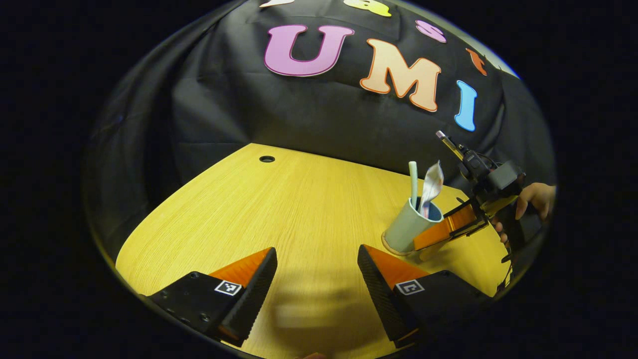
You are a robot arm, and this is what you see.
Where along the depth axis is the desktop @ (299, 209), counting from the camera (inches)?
14 in
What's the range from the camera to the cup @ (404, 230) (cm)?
25 cm
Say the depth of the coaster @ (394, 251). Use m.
0.28 m
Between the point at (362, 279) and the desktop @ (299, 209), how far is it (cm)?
22 cm
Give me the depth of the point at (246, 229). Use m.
0.27 m
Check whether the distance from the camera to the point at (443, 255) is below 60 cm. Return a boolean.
true
